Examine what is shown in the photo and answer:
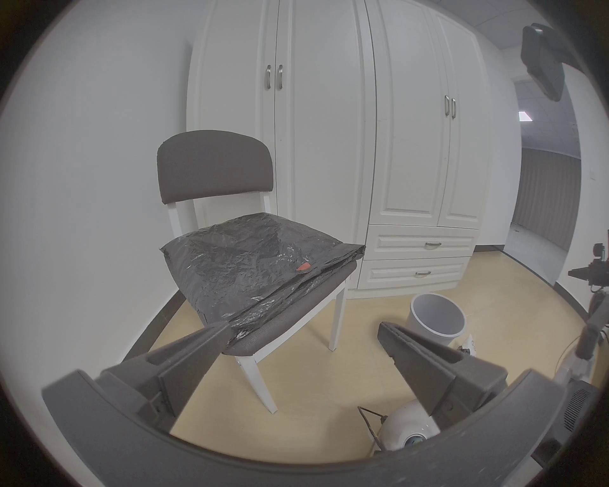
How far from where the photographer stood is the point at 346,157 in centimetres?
59.3

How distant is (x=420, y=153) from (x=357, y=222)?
1.398 ft

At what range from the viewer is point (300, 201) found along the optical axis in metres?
0.668

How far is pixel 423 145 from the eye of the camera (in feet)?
1.816

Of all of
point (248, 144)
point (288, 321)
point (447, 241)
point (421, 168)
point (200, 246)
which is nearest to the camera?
point (288, 321)

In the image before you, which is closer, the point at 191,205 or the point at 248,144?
the point at 248,144

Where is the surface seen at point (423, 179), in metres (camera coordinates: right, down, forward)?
(0.542, -0.295, 0.615)

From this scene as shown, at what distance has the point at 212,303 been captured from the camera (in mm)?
226

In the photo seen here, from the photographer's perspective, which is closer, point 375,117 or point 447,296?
point 375,117

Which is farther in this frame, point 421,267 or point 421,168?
point 421,267

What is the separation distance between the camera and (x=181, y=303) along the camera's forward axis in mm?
810

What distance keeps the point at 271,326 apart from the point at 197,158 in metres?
0.470

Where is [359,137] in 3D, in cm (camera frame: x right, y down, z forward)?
(21.6, -41.9, 55.8)

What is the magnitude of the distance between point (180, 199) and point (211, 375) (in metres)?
0.634

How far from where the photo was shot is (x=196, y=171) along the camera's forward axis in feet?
1.276

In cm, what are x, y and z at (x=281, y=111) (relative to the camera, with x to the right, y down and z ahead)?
(-8.7, -50.6, 51.9)

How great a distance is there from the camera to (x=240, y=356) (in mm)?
204

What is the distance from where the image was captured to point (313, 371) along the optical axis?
0.525 m

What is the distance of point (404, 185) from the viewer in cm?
63.2

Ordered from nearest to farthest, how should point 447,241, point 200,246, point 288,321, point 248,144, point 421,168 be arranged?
point 288,321 < point 200,246 < point 248,144 < point 421,168 < point 447,241

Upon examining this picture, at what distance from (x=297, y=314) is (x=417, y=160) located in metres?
0.770

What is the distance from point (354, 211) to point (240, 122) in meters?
0.599

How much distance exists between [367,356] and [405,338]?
26.95 inches
